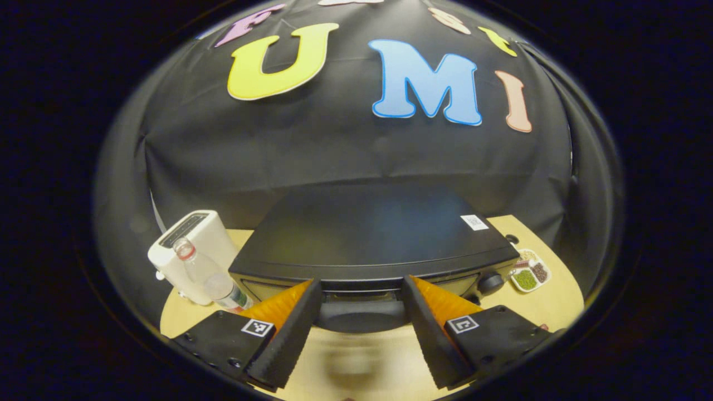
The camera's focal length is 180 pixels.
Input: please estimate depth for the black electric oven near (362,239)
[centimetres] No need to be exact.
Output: 19 centimetres
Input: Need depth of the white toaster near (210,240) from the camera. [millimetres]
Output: 301 millimetres
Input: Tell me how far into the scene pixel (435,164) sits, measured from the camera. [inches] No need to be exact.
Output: 18 inches
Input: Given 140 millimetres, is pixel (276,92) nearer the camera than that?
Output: no
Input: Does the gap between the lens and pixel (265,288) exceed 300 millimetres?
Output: no
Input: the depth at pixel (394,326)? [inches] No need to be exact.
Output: 5 inches
